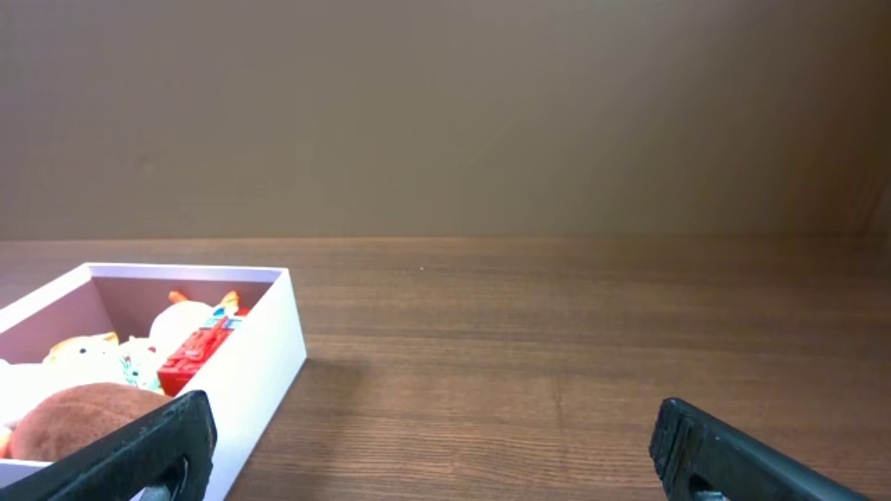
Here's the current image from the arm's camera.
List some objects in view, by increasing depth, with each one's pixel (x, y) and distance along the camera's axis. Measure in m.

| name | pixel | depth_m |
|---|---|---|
| brown plush toy | [71, 419] | 0.245 |
| white box | [245, 380] | 0.298 |
| red toy | [195, 351] | 0.308 |
| white plush toy | [141, 361] | 0.329 |
| white plush toy | [82, 358] | 0.331 |
| white plush toy | [170, 329] | 0.356 |

